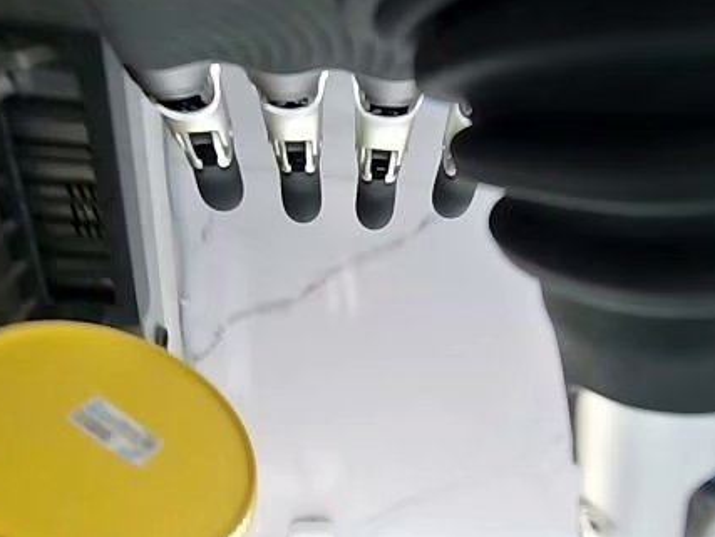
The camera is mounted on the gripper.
Q: How far back from the lens is pixel (355, 15)? I need it in metres. A rough figure will do.
A: About 0.08 metres
Q: Which is nearer to us in this shot, pixel (191, 71) or pixel (369, 300)?
A: Pixel (191, 71)
Q: How far does the camera sit from pixel (469, 472)? I need it in metres. A rough figure will do.
A: About 0.76 metres
Q: Do you think pixel (159, 46) or pixel (12, 146) is closer to the camera?
A: Pixel (159, 46)
Q: Estimate the camera's range to pixel (379, 322). I need it in metres. A rough figure will do.
A: About 0.63 metres
